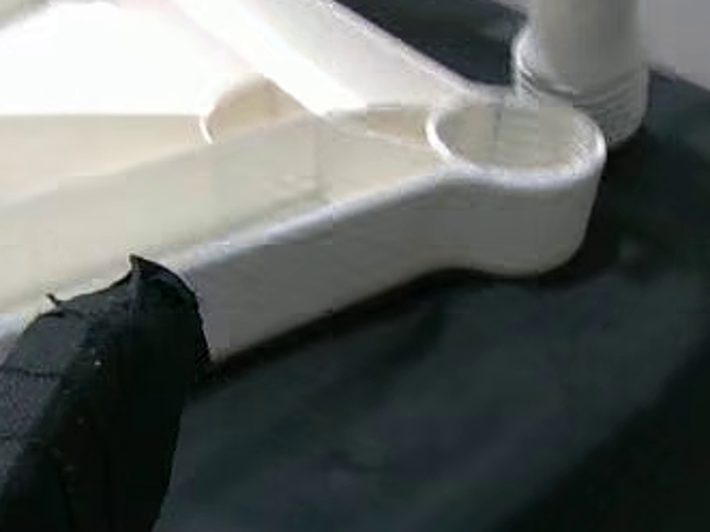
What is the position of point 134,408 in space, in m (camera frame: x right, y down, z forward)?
(-0.021, 0.014, 0.086)

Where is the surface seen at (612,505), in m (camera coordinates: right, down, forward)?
(0.072, 0.067, 0.243)

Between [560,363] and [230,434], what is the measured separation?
9.6 cm

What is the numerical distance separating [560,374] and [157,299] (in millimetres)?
178

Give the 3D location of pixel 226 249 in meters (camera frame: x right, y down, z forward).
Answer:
(-0.035, -0.004, 0.238)

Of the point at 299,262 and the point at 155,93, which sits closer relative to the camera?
the point at 299,262

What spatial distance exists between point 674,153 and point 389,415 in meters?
0.19

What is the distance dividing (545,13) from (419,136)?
0.08 meters

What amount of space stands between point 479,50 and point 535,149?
11.7cm

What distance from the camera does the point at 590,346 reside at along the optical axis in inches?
10.28

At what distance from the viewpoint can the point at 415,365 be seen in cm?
25.3

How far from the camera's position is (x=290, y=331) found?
265mm

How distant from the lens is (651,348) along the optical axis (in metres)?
0.26

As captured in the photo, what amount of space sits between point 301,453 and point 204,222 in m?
0.09

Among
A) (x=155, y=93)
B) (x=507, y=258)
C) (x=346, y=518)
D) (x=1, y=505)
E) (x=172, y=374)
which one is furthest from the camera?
(x=155, y=93)

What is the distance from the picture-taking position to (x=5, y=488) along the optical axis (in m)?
0.07

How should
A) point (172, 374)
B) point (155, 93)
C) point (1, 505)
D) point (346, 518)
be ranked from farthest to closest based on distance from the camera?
point (155, 93), point (346, 518), point (172, 374), point (1, 505)

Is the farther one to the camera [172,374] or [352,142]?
[352,142]

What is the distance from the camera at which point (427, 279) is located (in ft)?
0.93

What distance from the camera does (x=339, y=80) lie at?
39.3 cm

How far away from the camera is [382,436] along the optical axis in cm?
23.1

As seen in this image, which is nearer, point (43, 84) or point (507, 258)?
point (507, 258)

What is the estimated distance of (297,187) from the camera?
0.30 m
